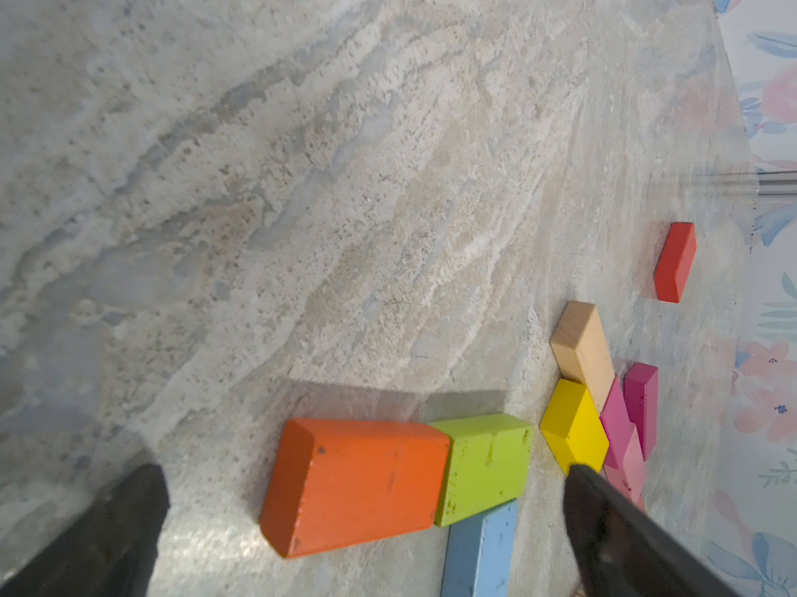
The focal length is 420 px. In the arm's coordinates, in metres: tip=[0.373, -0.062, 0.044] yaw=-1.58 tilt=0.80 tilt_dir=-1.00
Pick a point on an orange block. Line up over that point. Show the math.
Orange block: pixel (347, 465)
Where the gripper would land: (322, 448)
Offset right in the image ≈ 0.008 m
Offset up in the image ≈ -0.008 m
Image right, in the arm's axes = (cos(yaw), sin(yaw)) = (cos(-1.58), sin(-1.58)) = (-0.009, -1.000)
Image up, in the arm's axes = (-sin(yaw), cos(yaw)) = (1.000, -0.009)
Move = offset right × image right + offset up × image up = 0.008 × (-0.009, -1.000) + (-0.008) × (1.000, -0.009) = (-0.008, -0.008) m
Goal = tip + move = (0.373, -0.062) + (-0.008, -0.008) = (0.365, -0.070) m
Length of the move = √((-0.008)² + (-0.008)²) = 0.011 m
Lined up before the move (within 0.02 m)? 0.011 < 0.02, so yes
